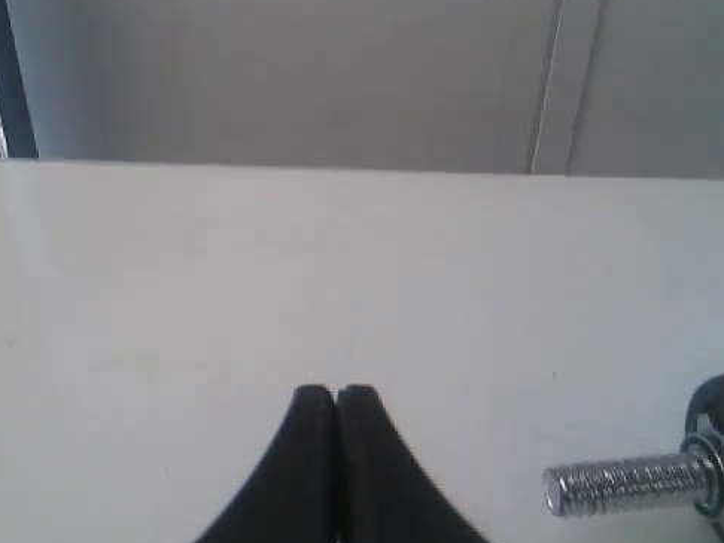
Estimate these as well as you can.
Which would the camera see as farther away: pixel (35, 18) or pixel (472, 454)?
pixel (35, 18)
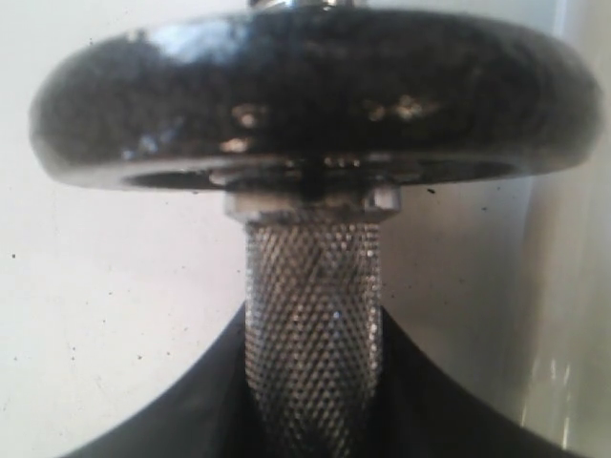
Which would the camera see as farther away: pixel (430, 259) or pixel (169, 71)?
pixel (430, 259)
